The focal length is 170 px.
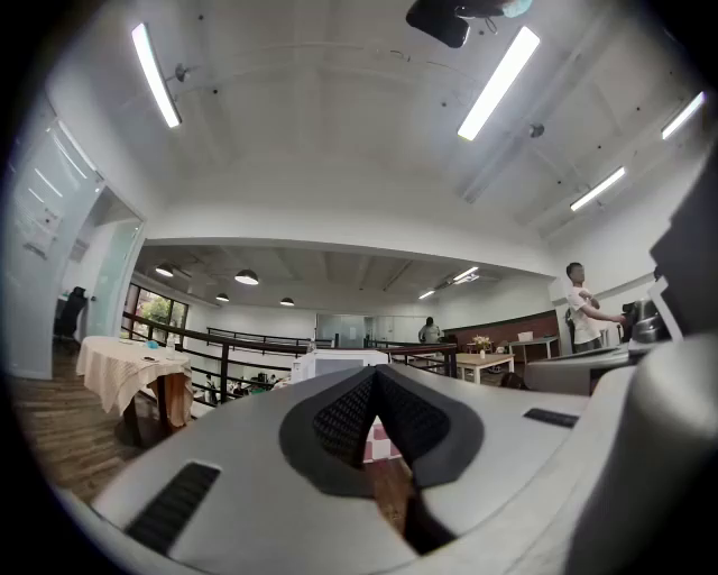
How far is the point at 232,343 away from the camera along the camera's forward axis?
4.441 ft

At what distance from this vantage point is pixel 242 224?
5.818 feet

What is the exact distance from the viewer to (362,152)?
2114mm

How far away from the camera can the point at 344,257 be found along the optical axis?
414.8cm

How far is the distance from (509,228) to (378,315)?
14.649ft

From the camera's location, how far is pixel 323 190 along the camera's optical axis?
81.98 inches

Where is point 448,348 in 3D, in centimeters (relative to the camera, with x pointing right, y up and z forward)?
(96.0, -78.8, 182.0)

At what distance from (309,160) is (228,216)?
1.404 m

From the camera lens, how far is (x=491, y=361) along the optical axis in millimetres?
1776

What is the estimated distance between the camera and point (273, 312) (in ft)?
16.889

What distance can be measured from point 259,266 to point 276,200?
3.149 m

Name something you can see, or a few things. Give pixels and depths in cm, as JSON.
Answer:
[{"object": "microwave", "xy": [337, 362], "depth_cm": 96.6}]

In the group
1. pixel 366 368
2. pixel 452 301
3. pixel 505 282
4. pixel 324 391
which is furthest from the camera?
pixel 452 301

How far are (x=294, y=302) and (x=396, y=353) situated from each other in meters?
4.594

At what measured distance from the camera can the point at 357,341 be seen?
547.2cm

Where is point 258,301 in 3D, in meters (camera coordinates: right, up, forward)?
(-3.659, -0.641, 5.085)

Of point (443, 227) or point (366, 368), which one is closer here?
point (366, 368)

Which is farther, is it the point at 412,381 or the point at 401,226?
the point at 401,226
